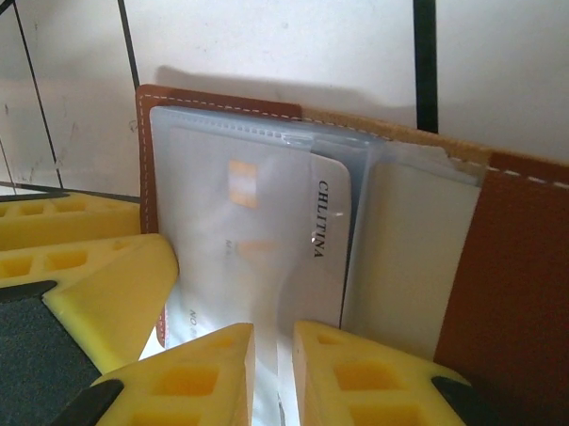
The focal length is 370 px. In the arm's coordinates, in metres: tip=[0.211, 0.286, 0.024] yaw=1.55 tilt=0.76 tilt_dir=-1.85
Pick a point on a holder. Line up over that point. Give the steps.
Holder: at (512, 258)
Spot straight below the gripper: (283, 335)
Offset right in the picture ≈ 0.045 m
Offset up in the picture ≈ 0.035 m
Picture right, in the arm's axes = (cos(yaw), sin(yaw)) = (cos(1.55), sin(1.55)) = (0.021, 1.000)
Picture up, in the arm's axes = (-sin(yaw), cos(yaw)) = (-1.000, 0.021)
Move = offset right × picture right + offset up × picture up = 0.045 × (0.021, 1.000) + 0.035 × (-1.000, 0.021) = (-0.034, 0.046) m
New position = tip + move = (0.211, 0.286) + (-0.034, 0.046) = (0.177, 0.332) m
Length of the move = √((-0.034)² + 0.046²) = 0.057 m
Already lined up (within 0.02 m)? 0.057 ≥ 0.02, so no
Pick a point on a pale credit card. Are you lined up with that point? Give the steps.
Pale credit card: at (250, 229)
Spot straight below the gripper: (283, 335)
Offset right in the picture ≈ -0.010 m
Offset up in the picture ≈ 0.028 m
Picture right, in the arm's axes = (cos(yaw), sin(yaw)) = (cos(1.55), sin(1.55)) = (0.021, 1.000)
Picture up, in the arm's axes = (-sin(yaw), cos(yaw)) = (-1.000, 0.021)
Move = offset right × picture right + offset up × picture up = -0.010 × (0.021, 1.000) + 0.028 × (-1.000, 0.021) = (-0.028, -0.009) m
New position = tip + move = (0.211, 0.286) + (-0.028, -0.009) = (0.183, 0.277) m
Length of the move = √((-0.028)² + (-0.009)²) = 0.029 m
Lined up (within 0.02 m)? 0.029 ≥ 0.02, so no
